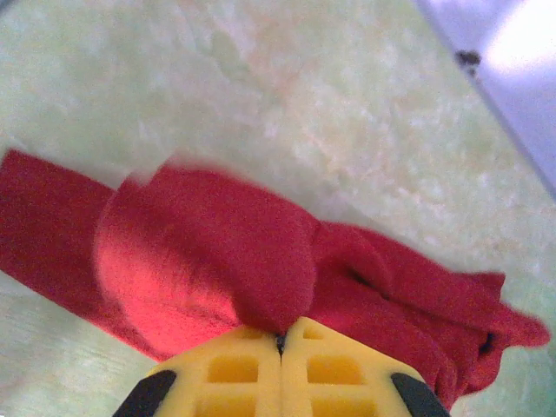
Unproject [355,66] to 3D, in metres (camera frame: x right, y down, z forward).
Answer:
(0.078, -0.142, 0.340)

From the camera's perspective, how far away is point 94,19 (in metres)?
0.230

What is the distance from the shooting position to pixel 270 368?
0.065 meters

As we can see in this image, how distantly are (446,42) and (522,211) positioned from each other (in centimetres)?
26.4

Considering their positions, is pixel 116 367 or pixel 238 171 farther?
pixel 238 171

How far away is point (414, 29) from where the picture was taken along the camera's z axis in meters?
0.383

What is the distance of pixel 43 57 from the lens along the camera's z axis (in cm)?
21.6

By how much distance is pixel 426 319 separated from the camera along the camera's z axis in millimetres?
356

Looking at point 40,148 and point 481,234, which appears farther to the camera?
point 481,234

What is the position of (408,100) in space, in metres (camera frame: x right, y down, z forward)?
(0.145, -0.120, 0.377)

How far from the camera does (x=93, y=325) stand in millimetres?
228

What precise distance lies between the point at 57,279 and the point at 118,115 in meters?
0.115

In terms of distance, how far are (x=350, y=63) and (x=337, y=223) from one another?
16.0 cm

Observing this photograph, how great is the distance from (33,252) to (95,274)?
0.038 metres

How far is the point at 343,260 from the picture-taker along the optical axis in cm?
29.2

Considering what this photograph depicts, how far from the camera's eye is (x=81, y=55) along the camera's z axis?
0.226m

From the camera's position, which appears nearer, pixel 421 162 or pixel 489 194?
pixel 421 162
